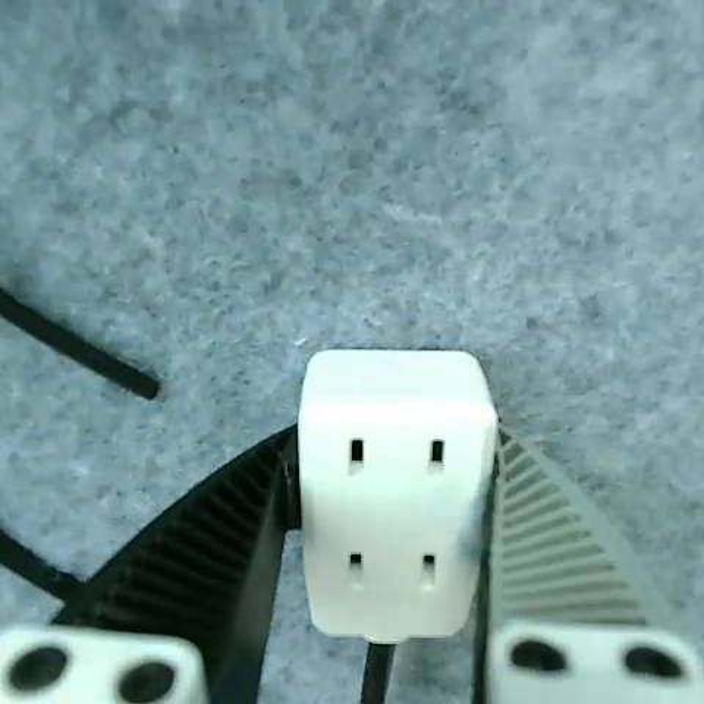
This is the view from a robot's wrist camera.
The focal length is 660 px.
1. Measured side to side, is the small white socket block at column 399, row 426 larger than 5.7 centimetres?
No
2. How big is the small white socket block at column 399, row 426 along its longest side? Roughly is fine. Say it as you would aloud.
Six centimetres
